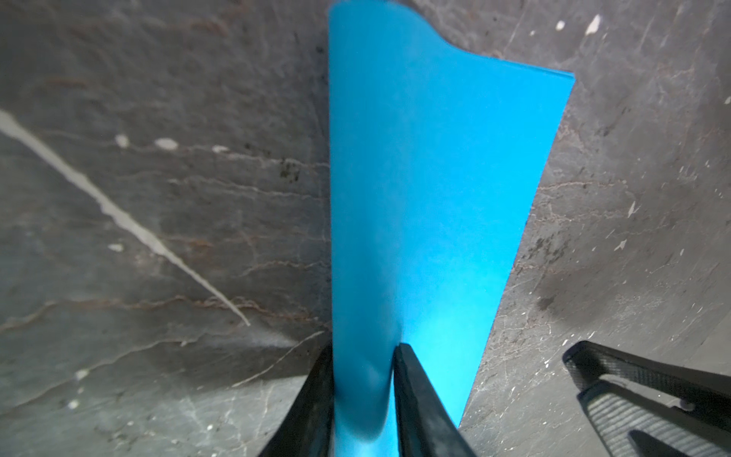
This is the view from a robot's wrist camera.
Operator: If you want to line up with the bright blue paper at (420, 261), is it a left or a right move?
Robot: right
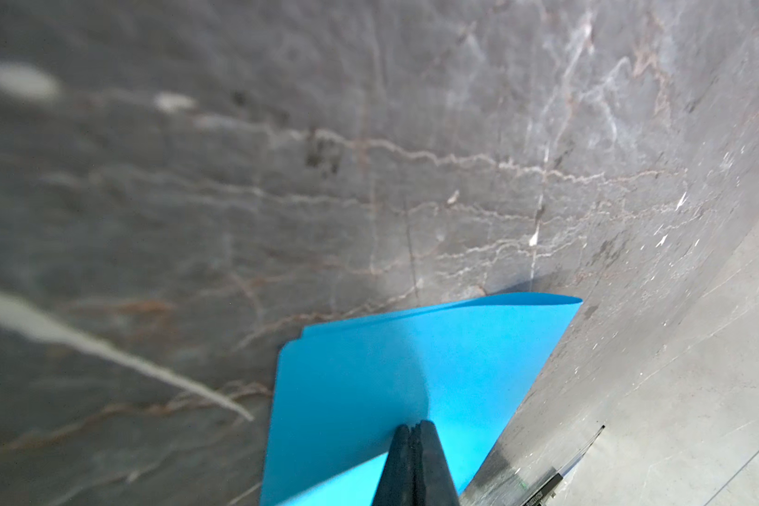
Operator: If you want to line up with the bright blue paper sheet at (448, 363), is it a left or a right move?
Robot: right
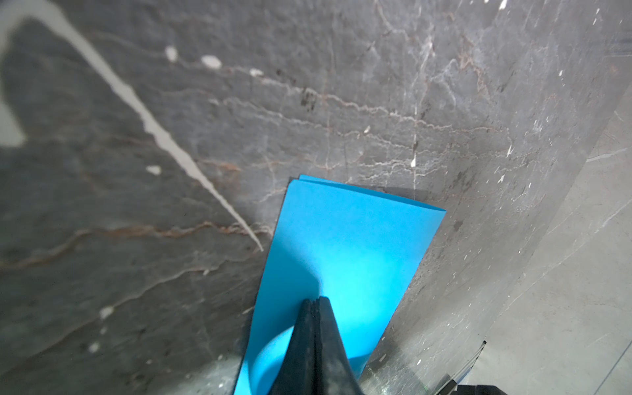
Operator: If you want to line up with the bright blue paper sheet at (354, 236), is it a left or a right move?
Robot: right
